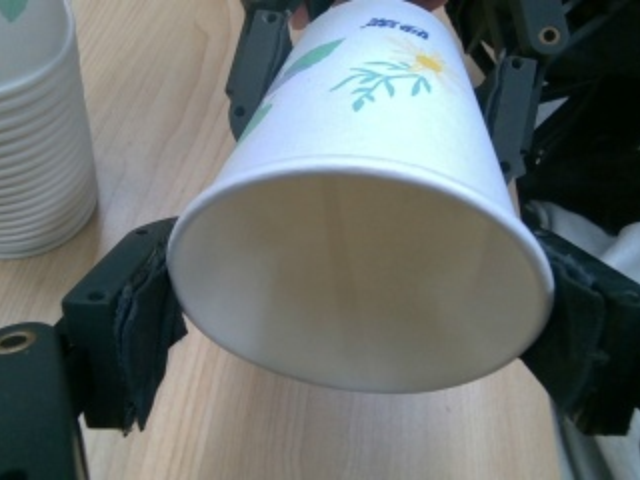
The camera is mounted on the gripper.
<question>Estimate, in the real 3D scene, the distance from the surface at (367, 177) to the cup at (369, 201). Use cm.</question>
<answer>Approx. 0.9 centimetres.</answer>
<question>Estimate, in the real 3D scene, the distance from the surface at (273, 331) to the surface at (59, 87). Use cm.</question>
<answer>Approx. 11.5 centimetres.</answer>
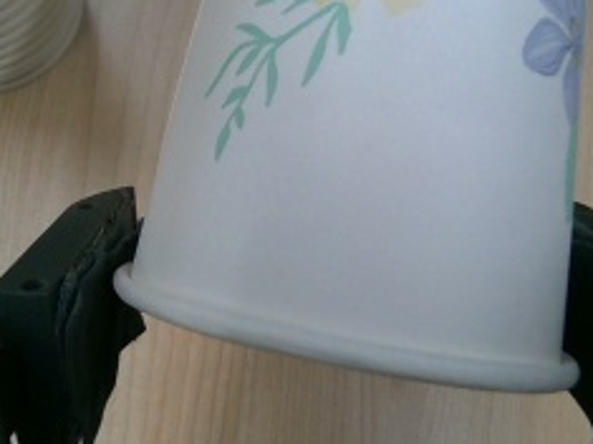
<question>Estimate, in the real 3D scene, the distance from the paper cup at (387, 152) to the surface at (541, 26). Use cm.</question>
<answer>Approx. 2.5 centimetres.</answer>
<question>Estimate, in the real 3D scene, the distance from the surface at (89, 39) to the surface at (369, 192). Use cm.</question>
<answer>Approx. 16.8 centimetres.</answer>
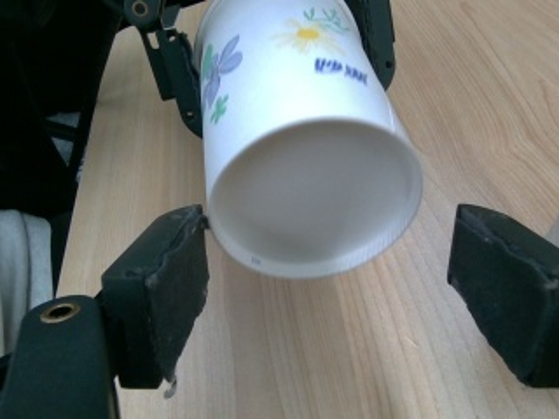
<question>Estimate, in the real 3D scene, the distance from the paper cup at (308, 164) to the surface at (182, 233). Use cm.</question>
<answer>Approx. 3.6 centimetres.</answer>
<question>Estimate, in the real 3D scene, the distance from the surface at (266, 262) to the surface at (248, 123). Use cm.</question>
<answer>Approx. 4.4 centimetres.</answer>
